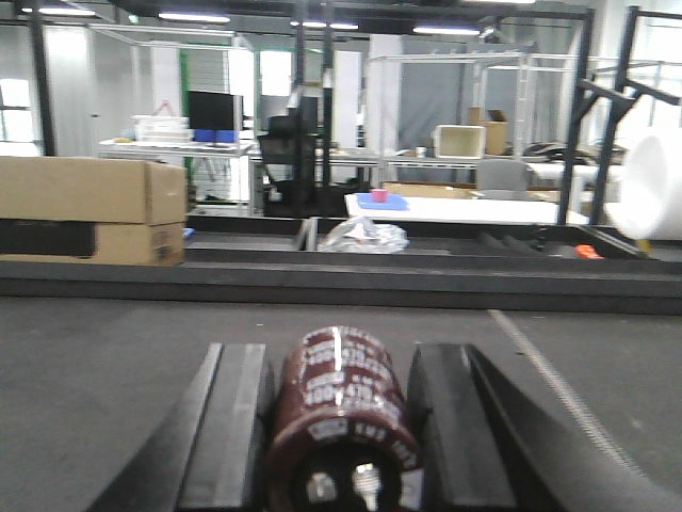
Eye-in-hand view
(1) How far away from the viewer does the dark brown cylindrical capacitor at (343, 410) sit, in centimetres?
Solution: Roughly 9.6 centimetres
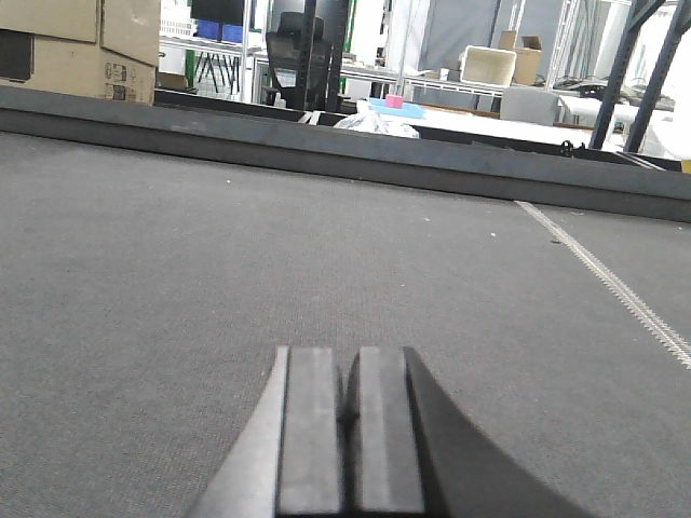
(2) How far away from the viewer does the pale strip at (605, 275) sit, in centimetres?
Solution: Roughly 64.4 centimetres
